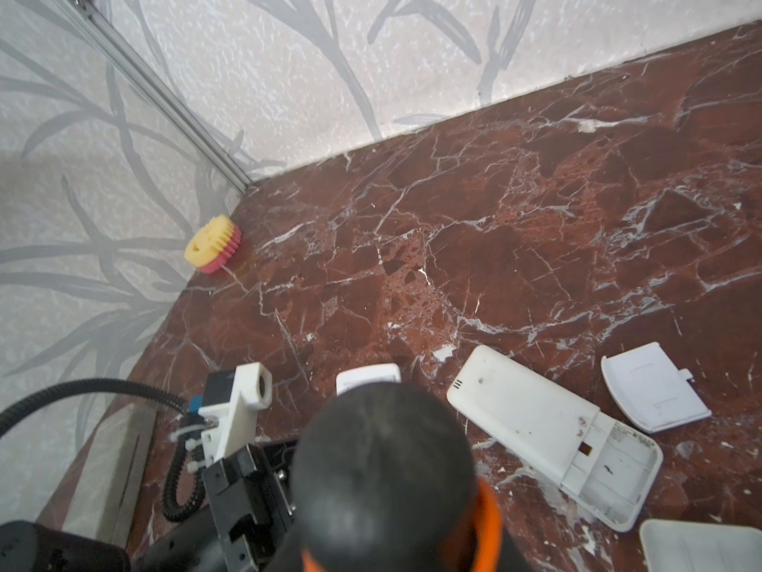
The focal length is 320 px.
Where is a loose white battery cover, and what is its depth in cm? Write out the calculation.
Pixel: (651, 391)
Endpoints: (619, 407), (687, 370)
Apparent size = sqrt((687 - 619)**2 + (407 - 370)**2) = 77 px
Physical size ~ 4.8 cm
Distance from the camera = focal length * physical size / apparent size = 320 * 4.8 / 77 = 19.9 cm
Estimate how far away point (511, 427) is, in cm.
22.1
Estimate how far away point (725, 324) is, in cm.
21.3
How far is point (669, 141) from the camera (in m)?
0.306
